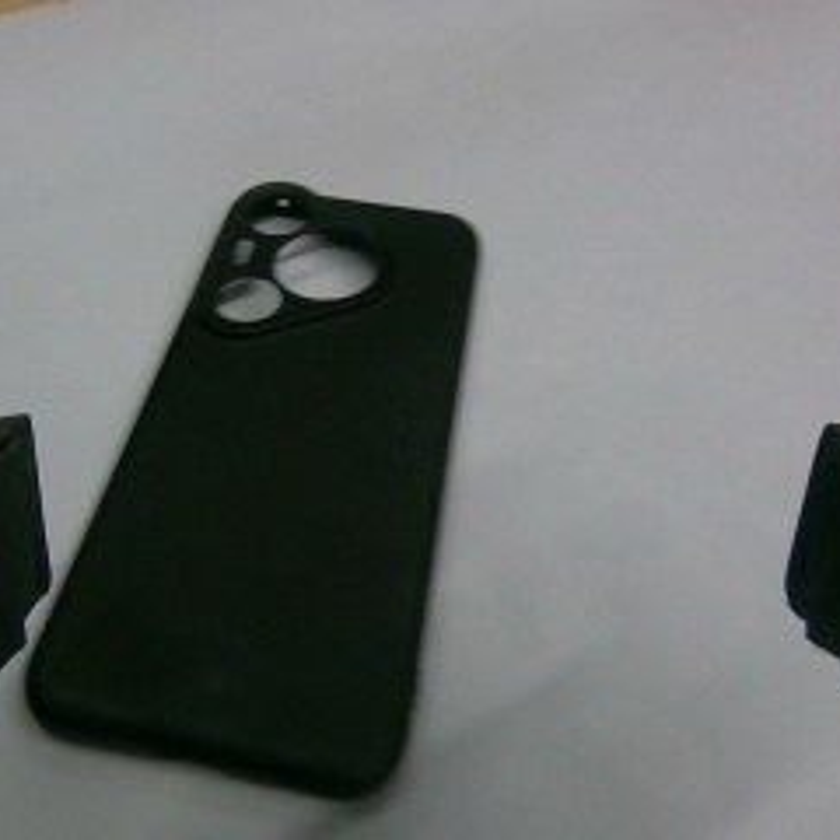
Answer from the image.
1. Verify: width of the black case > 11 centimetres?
No
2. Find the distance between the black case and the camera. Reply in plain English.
The black case appears at a camera distance of 17.6 centimetres.
